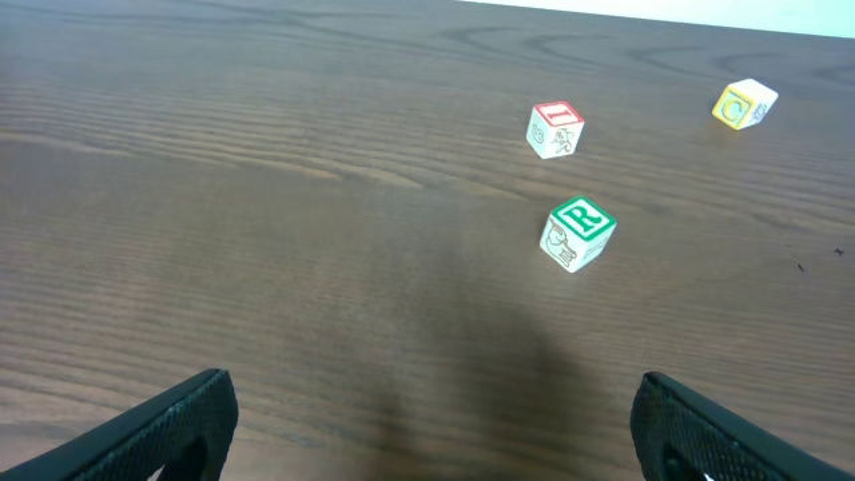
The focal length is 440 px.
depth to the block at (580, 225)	10.1 inches
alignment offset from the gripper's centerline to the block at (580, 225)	right: 3.5 inches and down: 1.3 inches
